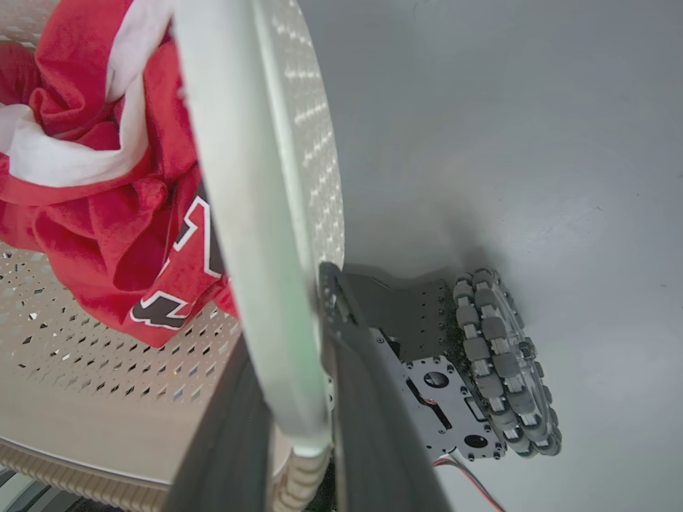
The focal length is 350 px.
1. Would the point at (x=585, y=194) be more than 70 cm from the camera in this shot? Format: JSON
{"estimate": false}
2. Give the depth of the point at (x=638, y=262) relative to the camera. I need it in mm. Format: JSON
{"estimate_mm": 387}
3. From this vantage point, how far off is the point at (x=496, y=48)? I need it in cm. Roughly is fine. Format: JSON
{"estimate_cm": 32}
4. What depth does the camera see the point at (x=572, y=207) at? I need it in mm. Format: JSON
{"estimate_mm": 375}
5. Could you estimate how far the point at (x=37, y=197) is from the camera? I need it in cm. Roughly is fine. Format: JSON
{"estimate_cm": 17}
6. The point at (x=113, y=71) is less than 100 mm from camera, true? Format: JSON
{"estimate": false}
